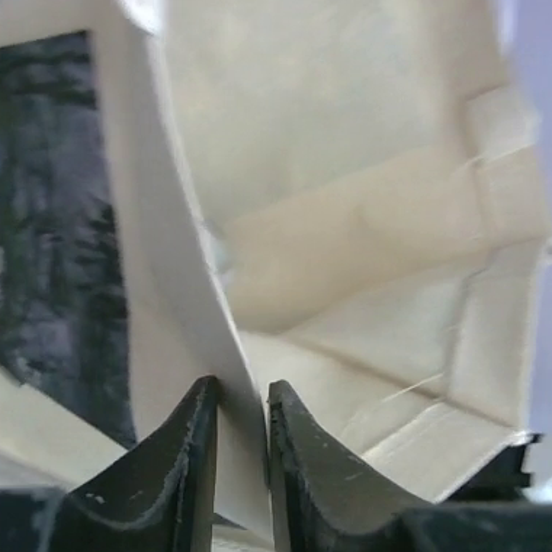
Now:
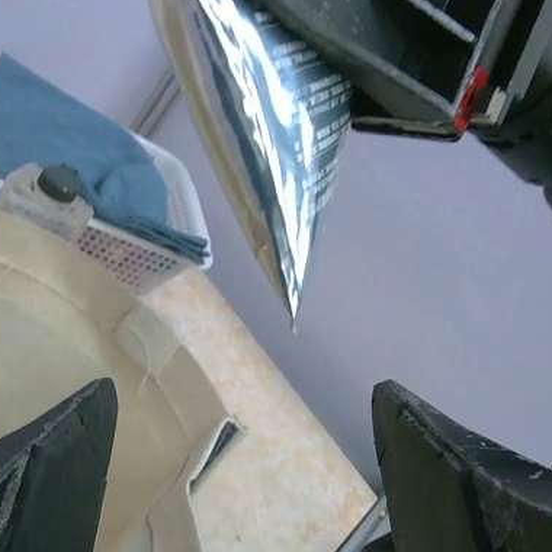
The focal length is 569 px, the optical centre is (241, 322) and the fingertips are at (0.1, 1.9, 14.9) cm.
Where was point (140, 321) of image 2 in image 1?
[499, 103]
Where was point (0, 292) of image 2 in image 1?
out of view
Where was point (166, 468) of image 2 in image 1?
[452, 252]
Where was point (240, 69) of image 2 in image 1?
out of view
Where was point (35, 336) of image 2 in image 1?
[385, 67]
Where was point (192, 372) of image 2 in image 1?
[529, 174]
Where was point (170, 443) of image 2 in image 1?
[467, 231]
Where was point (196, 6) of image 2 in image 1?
out of view
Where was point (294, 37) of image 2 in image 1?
out of view
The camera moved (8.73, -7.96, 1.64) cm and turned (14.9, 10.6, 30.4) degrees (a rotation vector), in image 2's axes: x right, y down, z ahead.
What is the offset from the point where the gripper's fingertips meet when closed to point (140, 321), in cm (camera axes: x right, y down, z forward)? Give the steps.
Same point in image 1: (499, 103)
Lens distortion: small
Without the rotation = (499, 103) rotated by (-14.9, -10.6, -30.4) degrees = (280, 200)
Disparity in x = 280 - 140 = 140 px
Pixels from centre = 280 - 241 = 39 px
Depth = (focal length * move right - pixels from centre * move ahead) / disparity = (569 * 8.73 - 39 * 1.64) / 140 = (4967.37 - 63.96) / 140 = 4903.41 / 140 = 35.0 cm
Right of the camera = (x - centre x) * depth / focal length = (140 - 241) * 35.0 / 569 = -6.2 cm
Down from the camera = (y - centre y) * depth / focal length = (321 - 322) * 35.0 / 569 = -0.1 cm
From the fingertips = (right, down, depth) - fingertips = (-6.2, -0.1, 35.0) - (0.1, 1.9, 14.9) = (-6.3, -2.0, 20.1) cm
Is that point where the fingertips would close? no
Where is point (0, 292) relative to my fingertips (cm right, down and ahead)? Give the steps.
Same point in image 1: out of view, so can't triangulate
Estimated depth: about 33.7 cm
Right of the camera = (x - centre x) * depth / focal length = (0 - 241) * 33.7 / 569 = -14.3 cm
Down from the camera = (y - centre y) * depth / focal length = (292 - 322) * 33.7 / 569 = -1.8 cm
From the fingertips = (right, down, depth) - fingertips = (-14.3, -1.8, 33.7) - (0.1, 1.9, 14.9) = (-14.4, -3.7, 18.8) cm
Is that point where the fingertips would close? no
